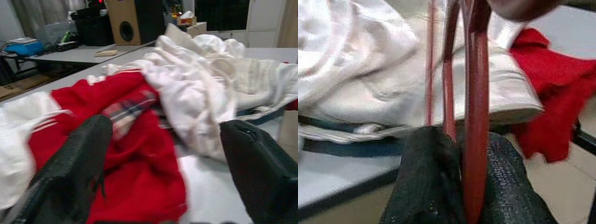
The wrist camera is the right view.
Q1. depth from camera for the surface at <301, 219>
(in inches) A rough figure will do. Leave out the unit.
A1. 10

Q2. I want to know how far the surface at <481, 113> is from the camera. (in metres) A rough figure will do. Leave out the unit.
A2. 0.07

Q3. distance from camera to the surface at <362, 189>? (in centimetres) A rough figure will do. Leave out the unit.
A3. 28

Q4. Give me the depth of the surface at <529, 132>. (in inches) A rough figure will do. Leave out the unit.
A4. 14

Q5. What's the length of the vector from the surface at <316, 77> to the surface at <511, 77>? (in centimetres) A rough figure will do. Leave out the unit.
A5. 17

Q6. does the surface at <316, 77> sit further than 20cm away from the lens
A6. Yes

